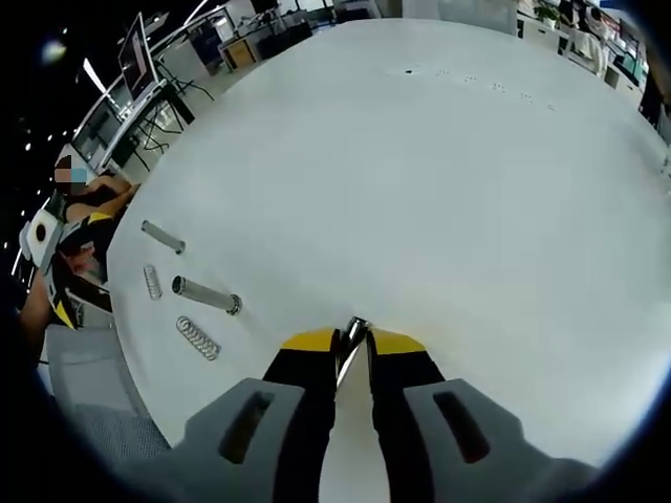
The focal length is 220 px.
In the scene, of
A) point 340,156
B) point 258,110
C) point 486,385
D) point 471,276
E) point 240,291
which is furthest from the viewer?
point 258,110

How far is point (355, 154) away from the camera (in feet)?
0.68

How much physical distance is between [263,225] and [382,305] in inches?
4.84

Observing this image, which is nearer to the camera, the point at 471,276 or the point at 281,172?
the point at 471,276

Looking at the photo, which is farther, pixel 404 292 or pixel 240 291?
pixel 240 291

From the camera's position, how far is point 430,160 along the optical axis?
18.2 centimetres

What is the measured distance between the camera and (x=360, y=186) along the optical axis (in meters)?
0.18

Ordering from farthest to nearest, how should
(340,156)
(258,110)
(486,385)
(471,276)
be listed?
(258,110) → (340,156) → (471,276) → (486,385)

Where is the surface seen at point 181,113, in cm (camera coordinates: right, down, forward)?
(-63.1, -49.3, 58.3)

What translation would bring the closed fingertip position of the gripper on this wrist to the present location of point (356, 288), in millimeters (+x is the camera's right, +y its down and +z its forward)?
(4, -30, 18)

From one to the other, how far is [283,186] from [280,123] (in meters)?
0.14

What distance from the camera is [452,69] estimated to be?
0.29m

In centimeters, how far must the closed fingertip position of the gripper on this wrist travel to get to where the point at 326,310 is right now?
2.7

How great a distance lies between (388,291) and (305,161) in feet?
0.51

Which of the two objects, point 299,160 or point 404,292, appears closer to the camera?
point 404,292

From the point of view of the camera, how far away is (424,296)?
130 mm

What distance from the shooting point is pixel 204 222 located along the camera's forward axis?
21.6cm

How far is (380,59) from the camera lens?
0.36 meters

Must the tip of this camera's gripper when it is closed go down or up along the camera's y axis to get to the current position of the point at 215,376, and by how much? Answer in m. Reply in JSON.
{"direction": "down", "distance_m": 0.047}

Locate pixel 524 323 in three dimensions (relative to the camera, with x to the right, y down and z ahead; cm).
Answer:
(11.7, 5.4, 10.2)

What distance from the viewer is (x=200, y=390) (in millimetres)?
125

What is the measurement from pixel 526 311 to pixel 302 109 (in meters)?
0.36

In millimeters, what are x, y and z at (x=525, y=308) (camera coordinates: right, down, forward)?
(120, 45, 106)

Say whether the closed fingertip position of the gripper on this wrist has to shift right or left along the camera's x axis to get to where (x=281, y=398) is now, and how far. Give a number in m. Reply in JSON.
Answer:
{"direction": "left", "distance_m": 0.023}

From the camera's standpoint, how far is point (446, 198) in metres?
0.16

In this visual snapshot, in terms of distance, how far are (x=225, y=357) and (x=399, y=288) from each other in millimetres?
141

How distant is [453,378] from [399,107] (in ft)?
0.93
